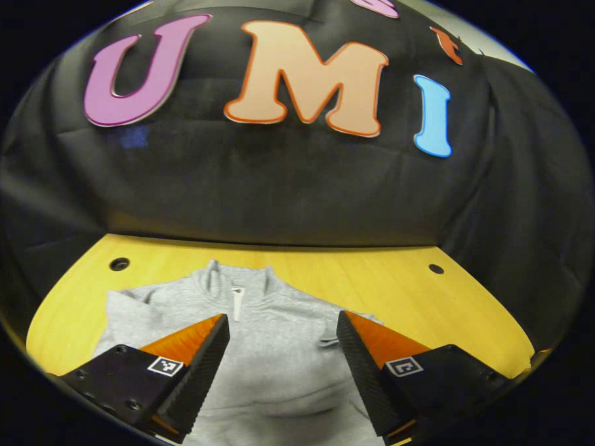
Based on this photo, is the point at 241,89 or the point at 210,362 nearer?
the point at 210,362

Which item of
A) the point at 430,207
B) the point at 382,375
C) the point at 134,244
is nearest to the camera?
the point at 382,375

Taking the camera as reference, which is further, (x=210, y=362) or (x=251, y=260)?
(x=251, y=260)

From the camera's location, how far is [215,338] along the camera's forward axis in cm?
10.0

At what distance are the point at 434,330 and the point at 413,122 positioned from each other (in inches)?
21.57

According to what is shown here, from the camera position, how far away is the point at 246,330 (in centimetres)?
24.7

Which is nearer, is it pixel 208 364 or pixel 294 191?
pixel 208 364

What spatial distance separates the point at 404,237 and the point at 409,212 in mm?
96

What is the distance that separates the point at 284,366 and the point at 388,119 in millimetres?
565

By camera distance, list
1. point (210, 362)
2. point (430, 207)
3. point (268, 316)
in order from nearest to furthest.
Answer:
point (210, 362) < point (268, 316) < point (430, 207)

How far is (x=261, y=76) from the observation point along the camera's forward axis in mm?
304

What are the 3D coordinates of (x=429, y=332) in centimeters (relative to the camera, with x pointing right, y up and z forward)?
(26.6, -24.1, 30.1)

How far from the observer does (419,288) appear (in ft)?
1.403

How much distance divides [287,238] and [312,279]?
133 mm

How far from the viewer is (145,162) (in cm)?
34.2

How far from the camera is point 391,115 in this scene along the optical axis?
0.401m

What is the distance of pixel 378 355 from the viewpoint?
0.079m

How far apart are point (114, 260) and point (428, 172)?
84.1 centimetres

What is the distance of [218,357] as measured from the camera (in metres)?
0.095

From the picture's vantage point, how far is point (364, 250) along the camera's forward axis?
55.7cm

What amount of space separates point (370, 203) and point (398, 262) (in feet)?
0.670

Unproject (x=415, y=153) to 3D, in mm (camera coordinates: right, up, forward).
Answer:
(308, 205, 456)

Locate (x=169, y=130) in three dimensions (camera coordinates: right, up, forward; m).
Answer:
(-0.249, 0.210, 0.322)
